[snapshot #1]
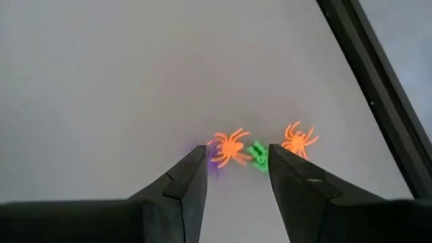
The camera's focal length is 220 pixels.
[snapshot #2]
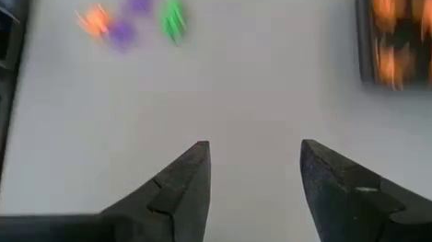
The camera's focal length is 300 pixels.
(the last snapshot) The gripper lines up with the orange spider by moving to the left.
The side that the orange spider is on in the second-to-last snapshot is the right.
